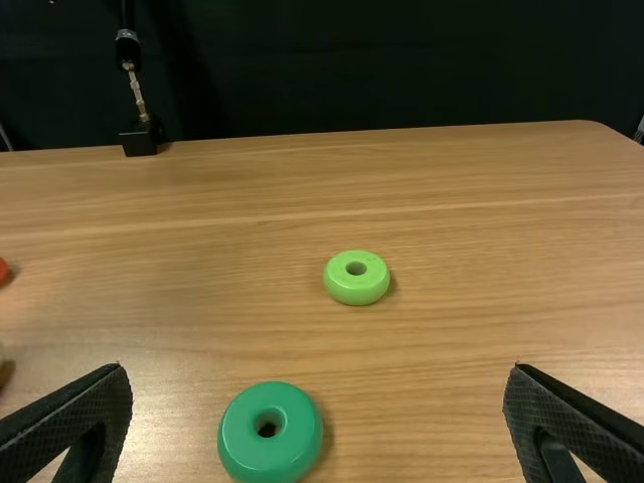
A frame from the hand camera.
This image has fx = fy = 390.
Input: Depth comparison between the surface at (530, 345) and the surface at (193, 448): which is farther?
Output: The surface at (530, 345)
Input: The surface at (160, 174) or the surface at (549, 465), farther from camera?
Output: The surface at (160, 174)
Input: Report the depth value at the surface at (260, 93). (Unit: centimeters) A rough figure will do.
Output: Approximately 69 cm
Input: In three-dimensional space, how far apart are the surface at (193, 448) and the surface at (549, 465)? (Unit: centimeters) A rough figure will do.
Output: Approximately 20 cm
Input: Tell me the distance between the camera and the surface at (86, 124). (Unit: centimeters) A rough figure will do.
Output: Approximately 72 cm
